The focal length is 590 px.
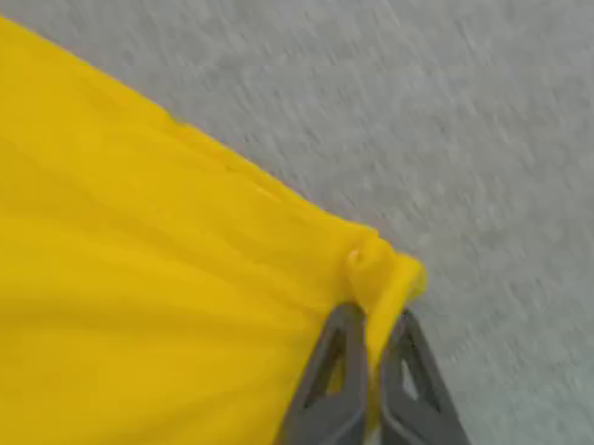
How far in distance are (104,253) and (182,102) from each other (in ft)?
0.098

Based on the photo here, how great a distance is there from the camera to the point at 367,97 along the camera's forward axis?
0.347ft

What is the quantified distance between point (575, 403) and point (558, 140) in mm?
46

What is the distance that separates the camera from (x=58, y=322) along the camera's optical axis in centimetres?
10.6

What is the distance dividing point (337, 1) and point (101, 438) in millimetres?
87

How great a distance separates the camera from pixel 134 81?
0.110 meters

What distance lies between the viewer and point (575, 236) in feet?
0.328

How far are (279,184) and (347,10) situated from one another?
0.112ft

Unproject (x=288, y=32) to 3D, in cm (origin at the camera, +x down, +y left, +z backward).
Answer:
(-3.4, 0.1, -10.8)

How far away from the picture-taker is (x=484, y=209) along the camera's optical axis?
0.334 ft

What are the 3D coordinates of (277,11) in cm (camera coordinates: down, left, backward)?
(-3.7, 0.3, -10.9)

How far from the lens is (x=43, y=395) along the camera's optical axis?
10.5 cm

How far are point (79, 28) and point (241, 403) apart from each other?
0.072m

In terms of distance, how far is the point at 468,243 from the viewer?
0.332 feet

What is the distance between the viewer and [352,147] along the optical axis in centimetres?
10.5

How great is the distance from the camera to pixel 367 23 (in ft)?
0.353

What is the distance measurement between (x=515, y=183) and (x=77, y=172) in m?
0.076

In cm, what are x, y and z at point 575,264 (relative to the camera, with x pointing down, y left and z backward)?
(0.7, -4.9, -9.9)
